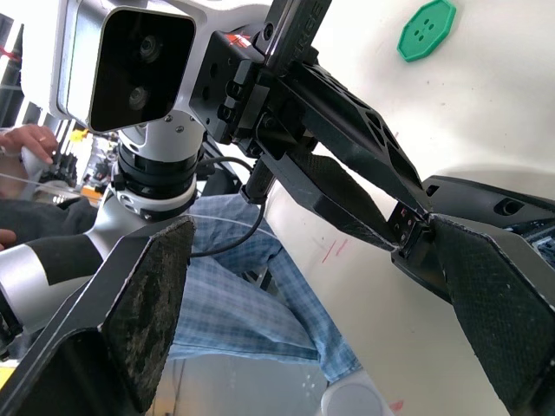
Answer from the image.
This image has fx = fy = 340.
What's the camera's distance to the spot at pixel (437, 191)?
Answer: 0.184 m
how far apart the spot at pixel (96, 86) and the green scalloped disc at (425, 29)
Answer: 0.242 m
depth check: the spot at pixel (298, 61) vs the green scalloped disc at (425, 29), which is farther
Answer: the green scalloped disc at (425, 29)
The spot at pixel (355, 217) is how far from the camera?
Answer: 0.109 m
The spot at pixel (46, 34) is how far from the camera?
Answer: 0.103 m
